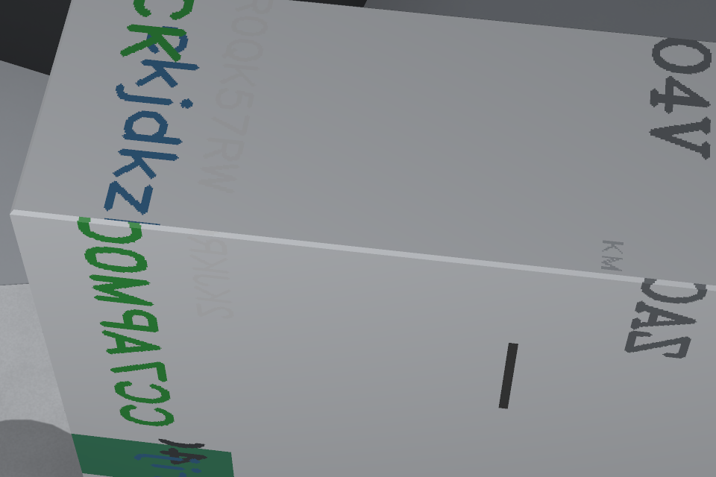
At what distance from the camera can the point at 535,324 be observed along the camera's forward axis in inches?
14.71

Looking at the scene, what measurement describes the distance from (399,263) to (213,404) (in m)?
0.084

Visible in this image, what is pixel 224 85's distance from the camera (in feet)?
1.254

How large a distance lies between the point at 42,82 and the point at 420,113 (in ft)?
0.788

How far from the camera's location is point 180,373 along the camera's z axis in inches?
16.21

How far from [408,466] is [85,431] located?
0.083 metres

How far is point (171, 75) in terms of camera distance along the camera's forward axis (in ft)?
1.259

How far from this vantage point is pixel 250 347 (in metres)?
0.397

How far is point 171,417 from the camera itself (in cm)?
43.1

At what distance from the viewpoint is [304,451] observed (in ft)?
1.435

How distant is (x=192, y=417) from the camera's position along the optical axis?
1.409ft

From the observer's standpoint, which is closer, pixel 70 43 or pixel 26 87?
pixel 70 43

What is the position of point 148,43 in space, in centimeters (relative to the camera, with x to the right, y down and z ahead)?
(-4.7, -4.4, 38.9)

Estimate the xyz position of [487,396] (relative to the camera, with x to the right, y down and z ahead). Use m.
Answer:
(0.030, 0.037, 0.402)

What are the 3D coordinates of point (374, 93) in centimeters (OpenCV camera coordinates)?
(0.4, -3.2, 38.1)

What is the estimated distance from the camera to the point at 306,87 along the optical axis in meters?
0.382

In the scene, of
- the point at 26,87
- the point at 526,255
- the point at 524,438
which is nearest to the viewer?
the point at 526,255

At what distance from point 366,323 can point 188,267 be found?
0.136 feet

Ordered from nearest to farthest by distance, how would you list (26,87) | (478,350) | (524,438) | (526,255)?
(526,255) → (478,350) → (524,438) → (26,87)

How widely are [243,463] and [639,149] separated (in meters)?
0.140

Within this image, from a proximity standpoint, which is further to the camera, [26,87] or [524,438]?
[26,87]
